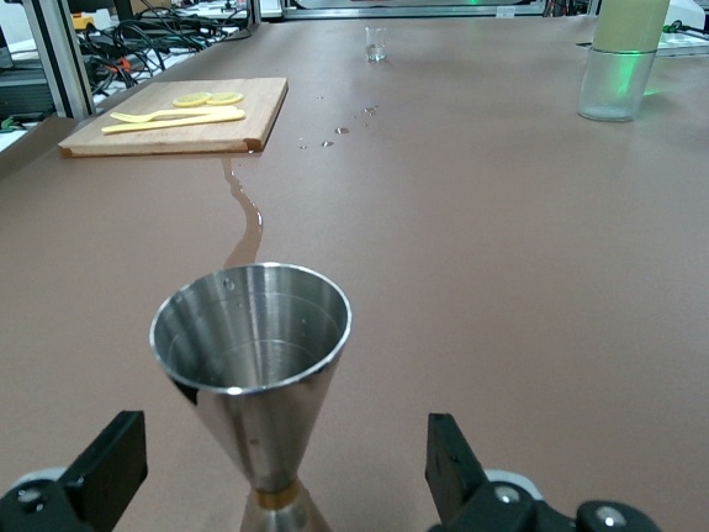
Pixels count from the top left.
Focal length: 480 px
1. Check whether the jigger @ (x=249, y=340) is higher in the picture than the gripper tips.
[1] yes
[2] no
[1] yes
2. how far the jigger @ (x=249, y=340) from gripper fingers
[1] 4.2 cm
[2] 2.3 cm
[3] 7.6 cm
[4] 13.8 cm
[1] 4.2 cm
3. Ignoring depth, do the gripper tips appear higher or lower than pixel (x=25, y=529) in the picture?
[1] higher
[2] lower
[1] higher
